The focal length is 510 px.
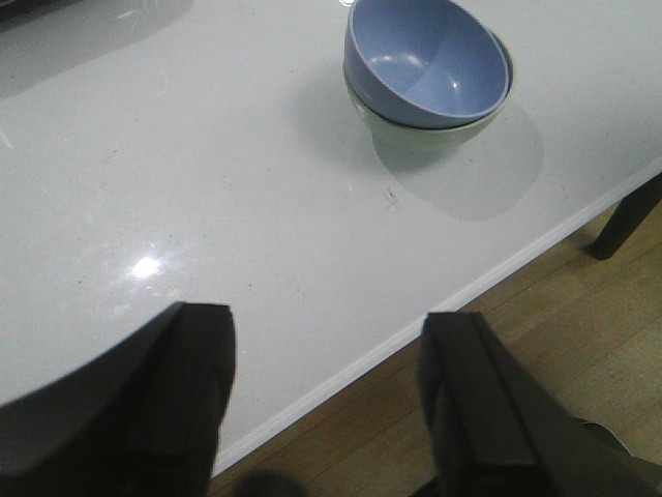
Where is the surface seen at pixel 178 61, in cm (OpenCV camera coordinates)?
(-14.7, -15.6, 48.7)

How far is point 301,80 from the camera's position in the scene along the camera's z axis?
18.55 inches

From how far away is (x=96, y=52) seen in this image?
1.631ft

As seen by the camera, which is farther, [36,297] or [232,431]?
[36,297]

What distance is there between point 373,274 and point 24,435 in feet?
1.038

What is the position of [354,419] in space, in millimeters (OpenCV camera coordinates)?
(46, 403, 1057)

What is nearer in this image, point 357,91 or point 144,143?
point 357,91

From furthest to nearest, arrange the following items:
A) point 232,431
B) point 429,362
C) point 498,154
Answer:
point 498,154 → point 232,431 → point 429,362

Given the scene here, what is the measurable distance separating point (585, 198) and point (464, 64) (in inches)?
5.83

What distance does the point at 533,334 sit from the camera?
3.754 ft

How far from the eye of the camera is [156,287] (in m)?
0.375

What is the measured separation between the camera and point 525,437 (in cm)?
7.6

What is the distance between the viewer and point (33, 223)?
0.404 metres

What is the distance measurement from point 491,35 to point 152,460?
41.9 centimetres

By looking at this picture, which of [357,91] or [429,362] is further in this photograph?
[357,91]

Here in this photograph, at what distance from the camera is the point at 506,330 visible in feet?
3.771

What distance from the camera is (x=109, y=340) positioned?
1.171 ft

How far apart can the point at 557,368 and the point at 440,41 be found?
90.6cm

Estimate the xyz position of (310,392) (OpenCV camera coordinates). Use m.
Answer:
(-0.014, 0.111, 0.337)

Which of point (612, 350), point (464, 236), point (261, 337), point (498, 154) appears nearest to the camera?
point (261, 337)

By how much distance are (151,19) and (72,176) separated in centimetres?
19.5

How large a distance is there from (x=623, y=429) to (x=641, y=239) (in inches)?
18.21

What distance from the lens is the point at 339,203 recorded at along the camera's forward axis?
406 mm
